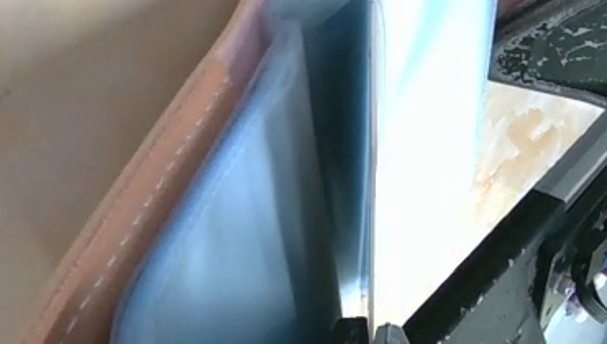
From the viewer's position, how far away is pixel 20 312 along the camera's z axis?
0.12 metres

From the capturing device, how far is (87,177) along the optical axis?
0.375 ft

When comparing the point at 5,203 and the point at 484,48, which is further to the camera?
the point at 484,48

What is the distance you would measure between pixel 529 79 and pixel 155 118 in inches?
4.39

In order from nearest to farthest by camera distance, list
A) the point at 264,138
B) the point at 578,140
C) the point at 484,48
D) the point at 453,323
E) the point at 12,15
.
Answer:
1. the point at 12,15
2. the point at 264,138
3. the point at 484,48
4. the point at 453,323
5. the point at 578,140

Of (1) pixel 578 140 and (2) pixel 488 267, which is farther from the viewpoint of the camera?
(1) pixel 578 140

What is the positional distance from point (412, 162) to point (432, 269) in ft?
0.21

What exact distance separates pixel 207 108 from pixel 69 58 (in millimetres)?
21

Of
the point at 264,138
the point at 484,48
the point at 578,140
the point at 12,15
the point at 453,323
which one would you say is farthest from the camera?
the point at 578,140

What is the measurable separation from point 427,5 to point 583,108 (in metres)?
0.17

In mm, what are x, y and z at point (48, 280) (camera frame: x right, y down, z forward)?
(-41, 18, 116)

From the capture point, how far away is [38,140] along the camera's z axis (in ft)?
0.35

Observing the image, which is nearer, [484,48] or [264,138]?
[264,138]

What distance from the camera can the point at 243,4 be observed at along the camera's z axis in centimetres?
11.9

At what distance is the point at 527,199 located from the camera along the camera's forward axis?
329 mm

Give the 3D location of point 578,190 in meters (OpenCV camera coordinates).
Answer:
(0.138, 0.009, 0.346)

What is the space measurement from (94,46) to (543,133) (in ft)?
0.68

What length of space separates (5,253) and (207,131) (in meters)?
0.04

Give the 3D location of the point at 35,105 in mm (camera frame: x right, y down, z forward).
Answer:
(-37, -9, 103)

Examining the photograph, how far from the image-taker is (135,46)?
4.38 inches

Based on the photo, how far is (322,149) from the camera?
0.451 ft

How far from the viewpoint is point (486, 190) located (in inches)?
9.88

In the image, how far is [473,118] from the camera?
0.19 m
